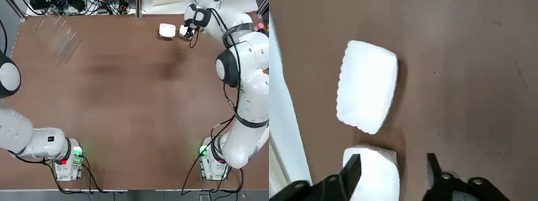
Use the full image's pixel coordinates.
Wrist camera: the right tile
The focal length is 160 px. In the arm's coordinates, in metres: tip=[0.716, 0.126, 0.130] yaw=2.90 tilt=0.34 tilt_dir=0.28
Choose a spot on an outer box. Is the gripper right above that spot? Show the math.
Outer box: pixel (374, 171)
Where the gripper would land: (420, 114)
Offset right in the image ≈ -0.071 m
Offset up in the image ≈ -0.100 m
Image right, in the arm's axes = (cos(yaw), sin(yaw)) = (cos(2.90), sin(2.90)) = (-0.971, 0.239)
Image up, in the arm's axes = (-sin(yaw), cos(yaw)) = (-0.239, -0.971)
Move = offset right × image right + offset up × image up = -0.071 × (-0.971, 0.239) + (-0.100) × (-0.239, -0.971) = (0.093, 0.080) m
Target = tip + move = (0.716, 0.126) + (0.093, 0.080) = (0.809, 0.206) m
Length of the move = √(0.093² + 0.080²) = 0.123 m
Lined up (within 0.02 m)? 0.123 ≥ 0.02, so no
